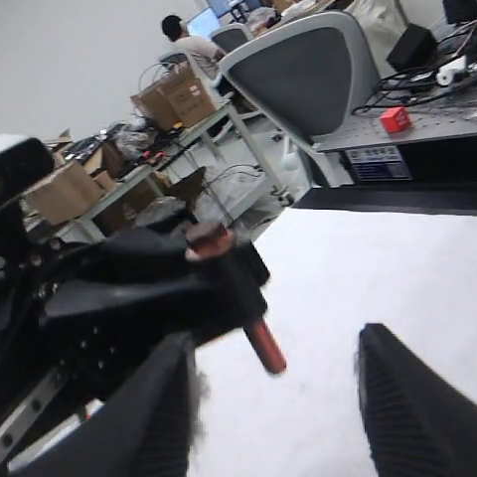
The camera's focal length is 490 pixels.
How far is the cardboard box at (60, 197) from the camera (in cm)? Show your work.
Actual size: about 24.8 cm
Opposite edges: (42, 214), (88, 174)
Size in pixels = sqrt((88 - 42)^2 + (214 - 174)^2) = 61 px
Depth = focal length * actual size / size in pixels = 490 * 24.8 / 61 = 199.2 cm
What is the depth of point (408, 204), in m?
0.686
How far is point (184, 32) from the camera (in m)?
3.380
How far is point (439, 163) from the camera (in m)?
0.702
